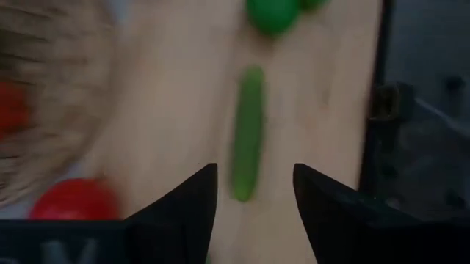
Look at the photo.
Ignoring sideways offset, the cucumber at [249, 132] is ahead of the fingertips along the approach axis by 176 mm.
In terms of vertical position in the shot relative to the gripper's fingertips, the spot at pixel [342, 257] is further down.
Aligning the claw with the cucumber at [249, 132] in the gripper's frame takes 5 mm to the right and 41 mm down.
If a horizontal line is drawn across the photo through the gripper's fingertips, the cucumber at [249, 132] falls above it.
